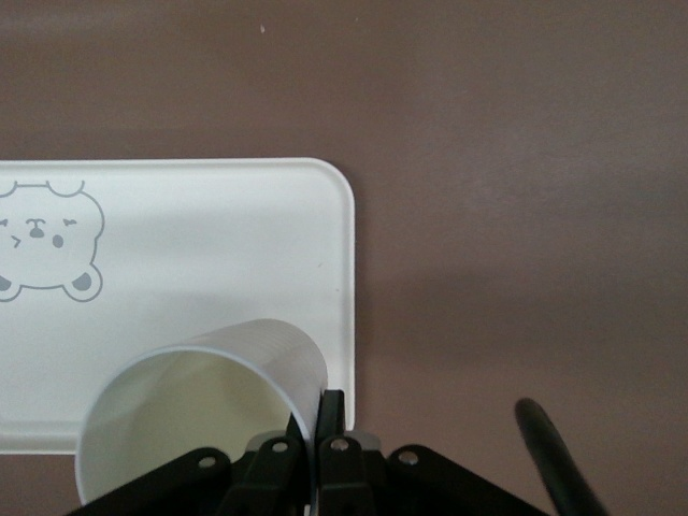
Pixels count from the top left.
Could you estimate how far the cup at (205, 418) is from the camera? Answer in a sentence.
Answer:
I'd say 18.8 centimetres.
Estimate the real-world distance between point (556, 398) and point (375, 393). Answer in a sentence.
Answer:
I get 13.7 centimetres.
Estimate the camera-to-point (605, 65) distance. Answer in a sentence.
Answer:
I'd say 28.1 centimetres.
